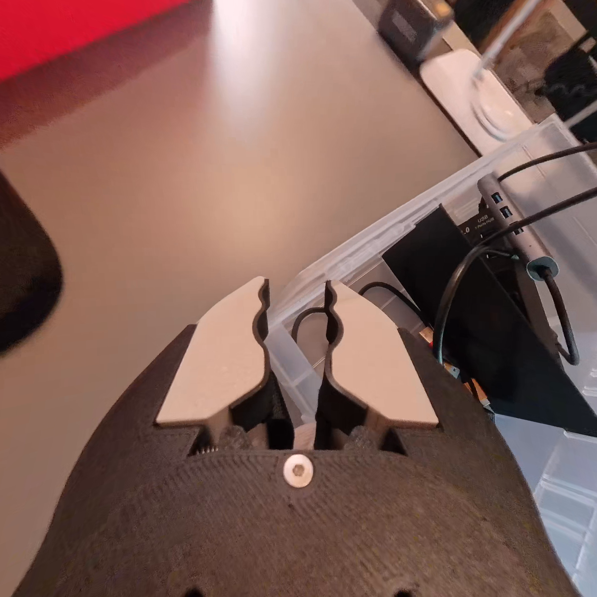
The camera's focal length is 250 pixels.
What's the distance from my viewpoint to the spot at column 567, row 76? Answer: 45.3 in
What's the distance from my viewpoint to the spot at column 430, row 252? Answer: 7.9 in
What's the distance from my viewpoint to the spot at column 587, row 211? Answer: 10.7 in
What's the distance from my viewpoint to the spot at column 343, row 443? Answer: 6.8 in
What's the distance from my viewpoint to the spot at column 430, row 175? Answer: 11.7 in
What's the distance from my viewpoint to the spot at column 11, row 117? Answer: 6.8 in
